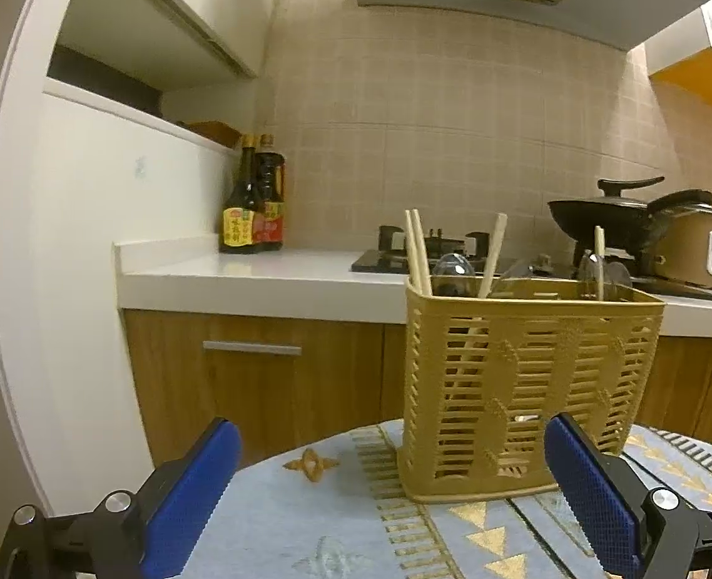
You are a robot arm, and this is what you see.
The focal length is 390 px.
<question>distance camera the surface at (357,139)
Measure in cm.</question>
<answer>Approximately 100.7 cm.</answer>
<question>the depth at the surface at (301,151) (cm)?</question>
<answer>Approximately 102.5 cm.</answer>
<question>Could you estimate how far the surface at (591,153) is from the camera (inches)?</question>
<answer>Approximately 37.2 in.</answer>
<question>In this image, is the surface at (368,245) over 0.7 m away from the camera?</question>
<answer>Yes.</answer>
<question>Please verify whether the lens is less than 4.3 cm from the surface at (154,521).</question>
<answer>No.</answer>
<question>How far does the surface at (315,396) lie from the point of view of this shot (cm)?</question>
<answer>Approximately 50.6 cm.</answer>
